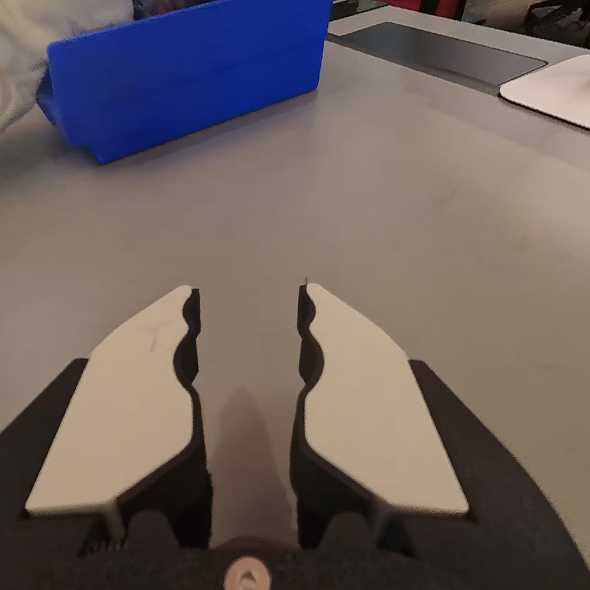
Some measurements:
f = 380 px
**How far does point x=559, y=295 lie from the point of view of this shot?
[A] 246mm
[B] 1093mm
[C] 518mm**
A

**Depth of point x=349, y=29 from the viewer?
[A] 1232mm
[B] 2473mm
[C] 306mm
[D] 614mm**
D

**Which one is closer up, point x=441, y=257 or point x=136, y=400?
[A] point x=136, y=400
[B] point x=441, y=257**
A

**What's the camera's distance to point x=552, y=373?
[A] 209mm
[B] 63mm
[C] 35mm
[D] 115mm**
A

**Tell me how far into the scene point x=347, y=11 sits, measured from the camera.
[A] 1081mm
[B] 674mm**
B

